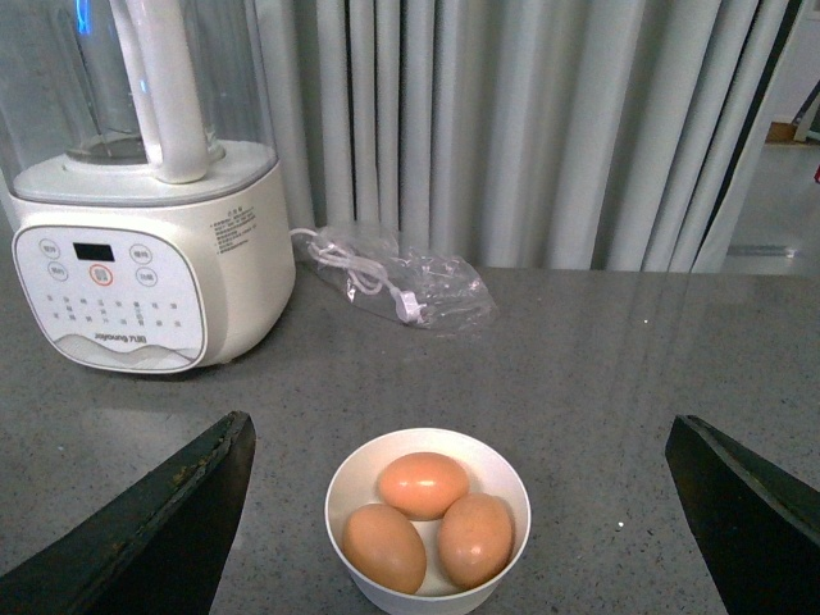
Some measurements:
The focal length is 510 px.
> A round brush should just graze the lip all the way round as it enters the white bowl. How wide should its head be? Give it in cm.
11.0 centimetres
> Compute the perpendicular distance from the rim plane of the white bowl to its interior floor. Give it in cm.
3.3 centimetres
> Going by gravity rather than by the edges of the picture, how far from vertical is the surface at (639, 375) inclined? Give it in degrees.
90 degrees
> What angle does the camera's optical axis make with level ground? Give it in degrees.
30 degrees
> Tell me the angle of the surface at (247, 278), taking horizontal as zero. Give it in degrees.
90 degrees
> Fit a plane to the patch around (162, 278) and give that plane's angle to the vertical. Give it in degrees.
1 degree
